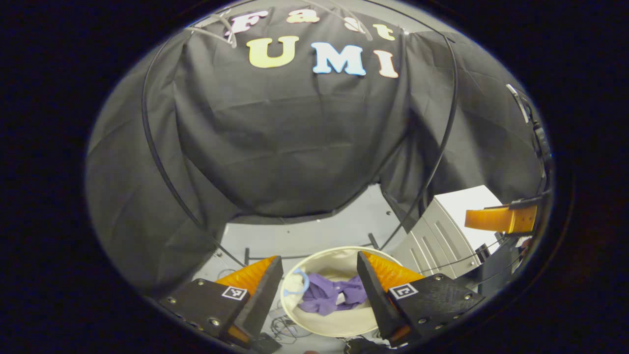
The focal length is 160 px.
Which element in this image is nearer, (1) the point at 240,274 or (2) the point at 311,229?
(1) the point at 240,274

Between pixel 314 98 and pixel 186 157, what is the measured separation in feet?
2.952

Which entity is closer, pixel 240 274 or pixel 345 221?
pixel 240 274

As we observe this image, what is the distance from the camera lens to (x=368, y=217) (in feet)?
3.591

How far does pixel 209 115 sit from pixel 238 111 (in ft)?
0.630

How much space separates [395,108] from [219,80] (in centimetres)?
116.9

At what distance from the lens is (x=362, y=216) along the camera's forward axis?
110.0 centimetres

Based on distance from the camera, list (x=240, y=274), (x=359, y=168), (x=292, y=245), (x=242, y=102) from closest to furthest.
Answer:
(x=240, y=274) < (x=242, y=102) < (x=292, y=245) < (x=359, y=168)

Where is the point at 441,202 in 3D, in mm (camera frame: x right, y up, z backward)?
(493, -104, -459)

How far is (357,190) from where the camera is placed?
3.954 ft

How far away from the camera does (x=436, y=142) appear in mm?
803

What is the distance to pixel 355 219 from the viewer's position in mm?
1080

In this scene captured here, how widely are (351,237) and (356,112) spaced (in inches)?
35.33

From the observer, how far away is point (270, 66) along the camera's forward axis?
63.2 cm

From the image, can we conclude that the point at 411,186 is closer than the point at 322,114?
No

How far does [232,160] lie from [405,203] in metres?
1.316

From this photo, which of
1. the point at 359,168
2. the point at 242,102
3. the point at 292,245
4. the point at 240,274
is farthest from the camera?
the point at 359,168

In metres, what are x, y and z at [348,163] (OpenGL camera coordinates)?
(0.227, 0.114, -1.041)

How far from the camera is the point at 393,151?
110.6cm

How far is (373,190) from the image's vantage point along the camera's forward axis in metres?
1.332

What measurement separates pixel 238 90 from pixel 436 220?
1.211m

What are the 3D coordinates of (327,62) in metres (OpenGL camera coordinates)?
(0.073, 0.753, -0.659)

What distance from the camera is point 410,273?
0.258 ft
